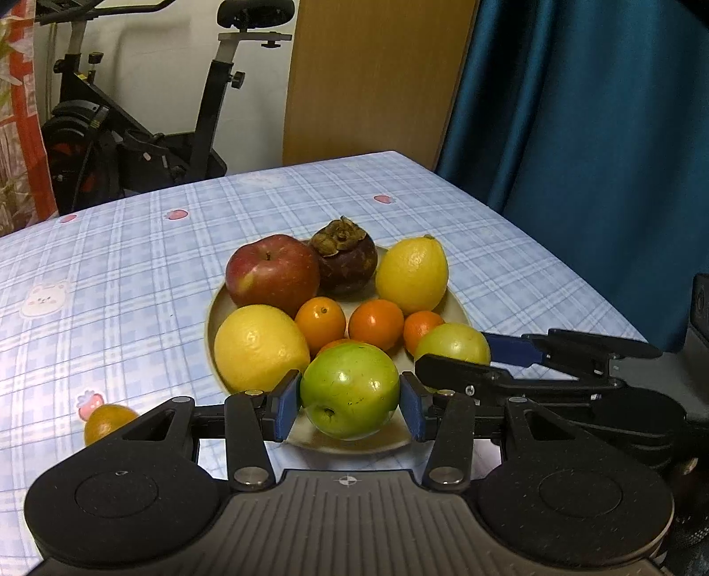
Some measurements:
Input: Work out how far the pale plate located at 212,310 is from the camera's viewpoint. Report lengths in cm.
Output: Close to 21.3 centimetres.
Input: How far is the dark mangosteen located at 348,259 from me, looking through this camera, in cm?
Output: I'd say 23.9 centimetres.
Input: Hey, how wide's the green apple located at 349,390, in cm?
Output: Somewhere near 4.0 centimetres.
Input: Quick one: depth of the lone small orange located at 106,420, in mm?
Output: That's 128 millimetres.
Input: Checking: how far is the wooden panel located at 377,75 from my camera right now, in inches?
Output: About 19.3 inches from the camera.
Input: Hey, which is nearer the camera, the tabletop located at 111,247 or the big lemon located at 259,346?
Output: That's the big lemon.
